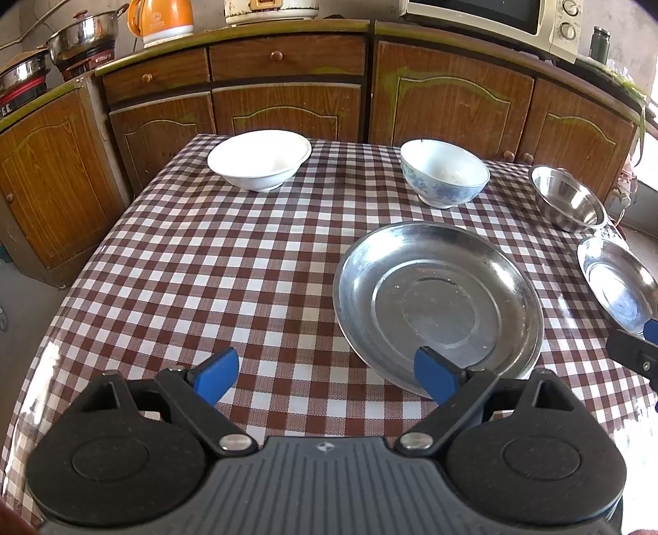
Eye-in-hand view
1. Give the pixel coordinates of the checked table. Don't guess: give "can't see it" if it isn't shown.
(230,264)
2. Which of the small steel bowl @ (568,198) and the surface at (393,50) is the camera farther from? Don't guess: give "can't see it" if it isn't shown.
surface at (393,50)
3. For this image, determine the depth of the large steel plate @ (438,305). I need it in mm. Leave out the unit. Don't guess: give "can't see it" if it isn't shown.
295
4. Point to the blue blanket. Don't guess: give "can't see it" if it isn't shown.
can't see it
